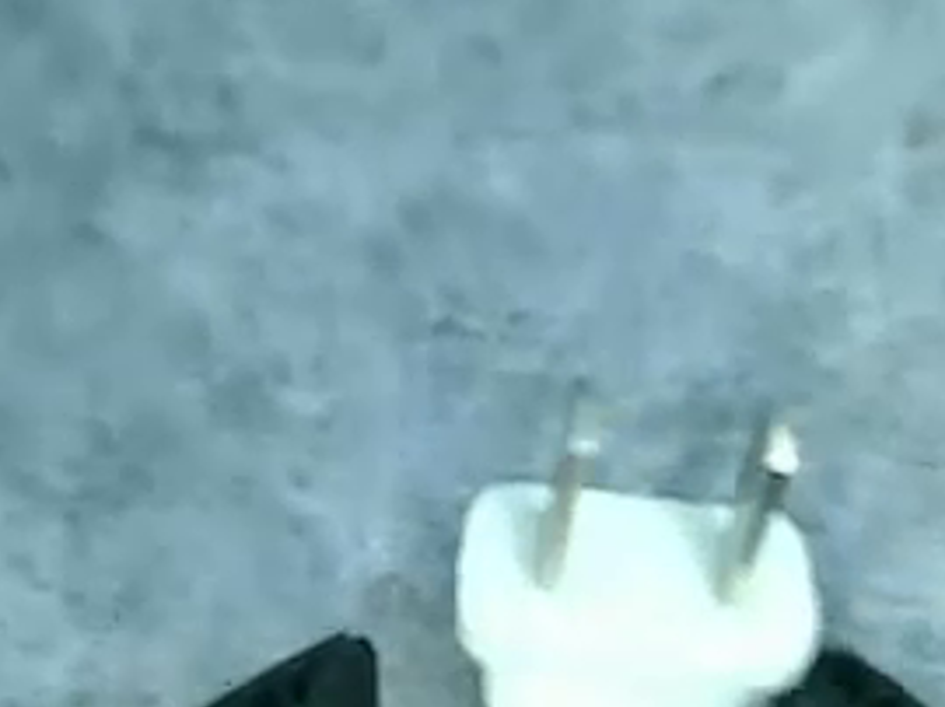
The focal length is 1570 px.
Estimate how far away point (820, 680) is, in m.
0.115
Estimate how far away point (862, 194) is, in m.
0.093
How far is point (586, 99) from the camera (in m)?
0.091
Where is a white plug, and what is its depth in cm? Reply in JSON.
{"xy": [631, 617], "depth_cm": 10.5}
